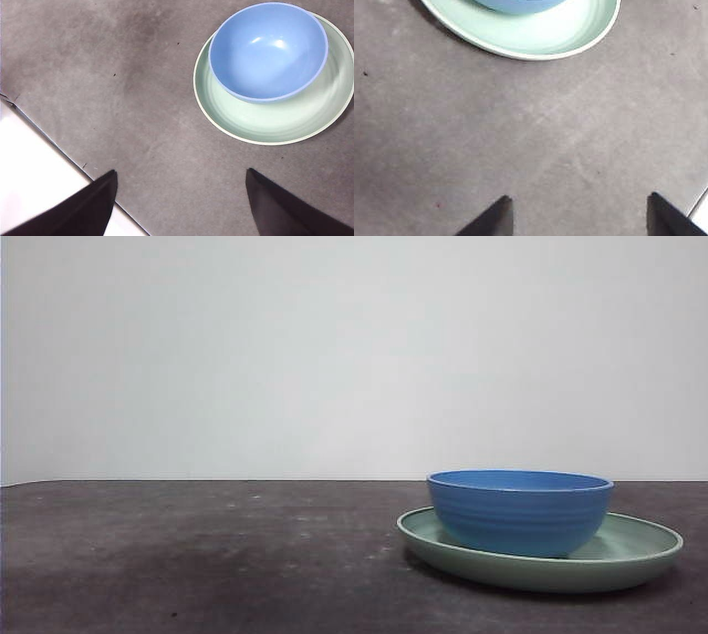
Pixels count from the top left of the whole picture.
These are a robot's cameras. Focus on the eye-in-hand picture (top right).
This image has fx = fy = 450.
Estimate how far the plate @ (555,35) sits to the left or right of the gripper tips. Measure in metres.
Answer:
left 0.025 m
Forward gap along the tool axis between gripper tips and the plate @ (555,35)? Measure in metres.
Answer:
0.300 m
